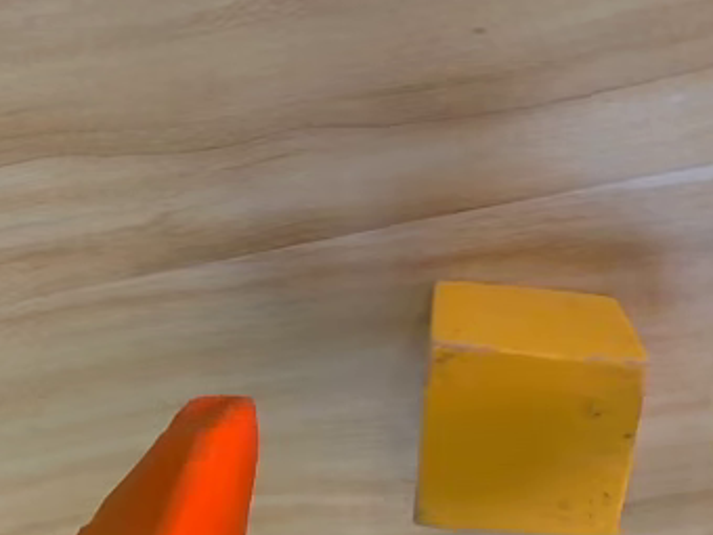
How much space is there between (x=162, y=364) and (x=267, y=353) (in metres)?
0.025

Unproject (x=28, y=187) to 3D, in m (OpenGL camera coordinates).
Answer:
(-0.070, 0.016, -0.190)

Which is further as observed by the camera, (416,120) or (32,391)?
(32,391)

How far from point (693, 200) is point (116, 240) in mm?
126

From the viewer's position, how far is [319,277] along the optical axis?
186 millimetres

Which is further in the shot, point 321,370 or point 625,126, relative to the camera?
point 321,370

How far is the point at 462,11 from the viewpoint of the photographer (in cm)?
16.9

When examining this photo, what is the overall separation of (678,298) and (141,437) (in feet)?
0.428

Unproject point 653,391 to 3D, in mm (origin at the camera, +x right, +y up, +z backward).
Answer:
(69, -28, -183)

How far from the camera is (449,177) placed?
0.177 metres

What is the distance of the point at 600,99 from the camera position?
0.169 meters

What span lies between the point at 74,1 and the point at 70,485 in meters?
0.112

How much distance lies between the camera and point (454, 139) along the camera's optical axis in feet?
0.575

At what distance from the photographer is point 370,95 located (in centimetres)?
17.5

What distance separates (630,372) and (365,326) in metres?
0.072

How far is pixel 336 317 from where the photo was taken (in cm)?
18.8

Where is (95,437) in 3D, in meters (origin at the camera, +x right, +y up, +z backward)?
(-0.063, -0.041, -0.204)

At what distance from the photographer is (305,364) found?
0.192 m

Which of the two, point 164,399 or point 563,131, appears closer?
point 563,131

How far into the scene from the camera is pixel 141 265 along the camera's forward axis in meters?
0.191

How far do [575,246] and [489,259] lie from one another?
0.062ft
